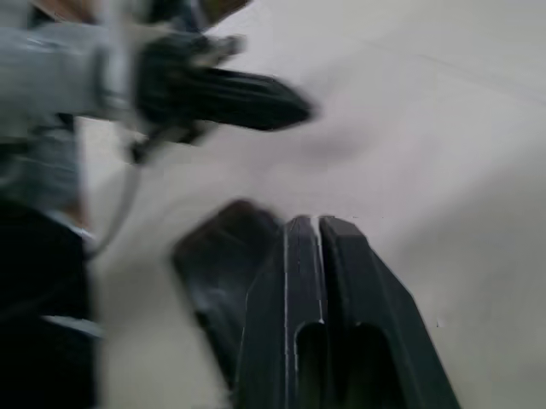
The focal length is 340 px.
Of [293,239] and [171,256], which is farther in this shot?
[171,256]

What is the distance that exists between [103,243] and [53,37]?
18.3 centimetres

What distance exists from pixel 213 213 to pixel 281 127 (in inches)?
4.28

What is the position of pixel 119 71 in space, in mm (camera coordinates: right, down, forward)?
(-91, -81, 203)

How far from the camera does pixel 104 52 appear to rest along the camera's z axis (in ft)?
0.688

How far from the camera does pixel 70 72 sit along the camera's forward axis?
8.60 inches

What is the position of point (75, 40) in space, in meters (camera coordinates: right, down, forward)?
(-0.125, -0.106, 0.216)

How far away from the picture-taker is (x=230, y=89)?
0.642 feet

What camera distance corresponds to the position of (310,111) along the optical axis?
197 millimetres

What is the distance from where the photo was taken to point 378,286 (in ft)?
0.210

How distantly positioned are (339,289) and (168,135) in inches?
7.23

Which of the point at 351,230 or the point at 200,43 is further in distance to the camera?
the point at 200,43

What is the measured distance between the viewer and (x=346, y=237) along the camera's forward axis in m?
0.074

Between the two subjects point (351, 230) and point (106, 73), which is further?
point (106, 73)

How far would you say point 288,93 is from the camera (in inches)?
7.74

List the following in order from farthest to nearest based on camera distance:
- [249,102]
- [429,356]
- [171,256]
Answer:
1. [171,256]
2. [249,102]
3. [429,356]

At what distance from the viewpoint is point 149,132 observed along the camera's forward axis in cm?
21.7

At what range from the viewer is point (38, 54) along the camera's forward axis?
220 mm

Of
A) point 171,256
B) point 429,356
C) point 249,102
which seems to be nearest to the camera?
point 429,356

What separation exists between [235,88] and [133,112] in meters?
0.069

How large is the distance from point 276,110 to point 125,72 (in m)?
0.093

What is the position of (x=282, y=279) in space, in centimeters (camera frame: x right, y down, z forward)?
(0.3, 1.5, 6.7)

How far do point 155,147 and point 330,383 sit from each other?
0.654ft
